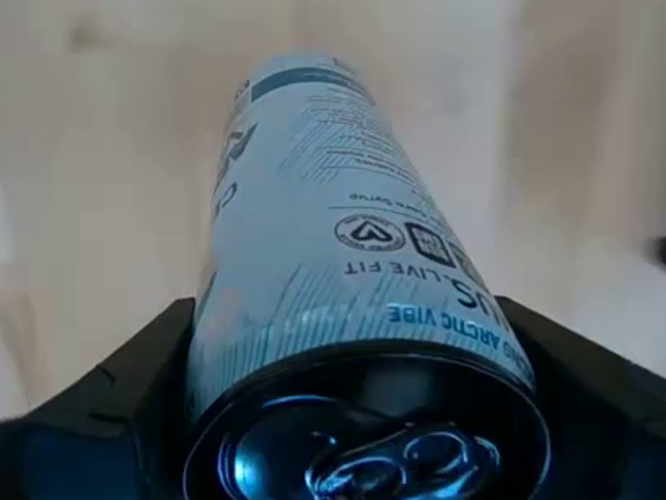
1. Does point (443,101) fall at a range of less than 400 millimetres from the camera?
yes
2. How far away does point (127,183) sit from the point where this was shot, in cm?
about 24.2 centimetres
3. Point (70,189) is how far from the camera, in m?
about 0.240 metres
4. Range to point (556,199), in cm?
about 26.8 centimetres
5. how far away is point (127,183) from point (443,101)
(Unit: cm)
about 15.0 centimetres
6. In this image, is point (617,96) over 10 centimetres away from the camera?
yes
